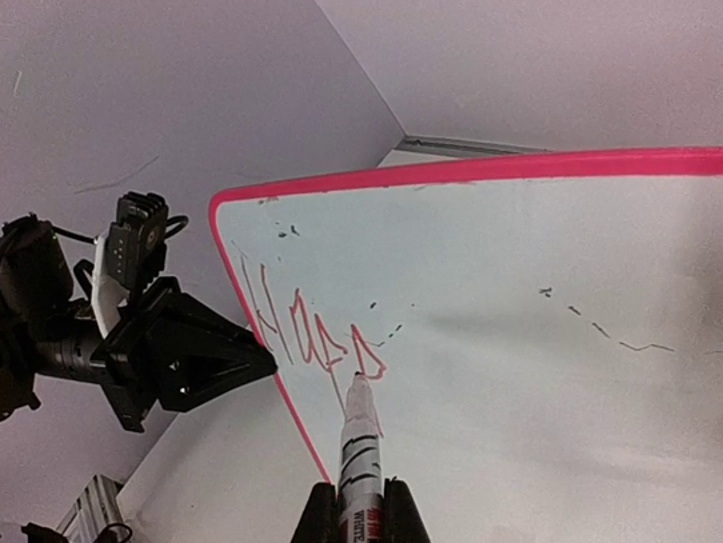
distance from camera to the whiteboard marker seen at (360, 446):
4.3 inches
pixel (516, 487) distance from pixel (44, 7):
24.7 inches
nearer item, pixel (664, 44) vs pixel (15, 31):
pixel (664, 44)
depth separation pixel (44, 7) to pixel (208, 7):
4.7 inches
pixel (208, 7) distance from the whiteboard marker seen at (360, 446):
23.1 inches
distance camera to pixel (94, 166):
19.1 inches
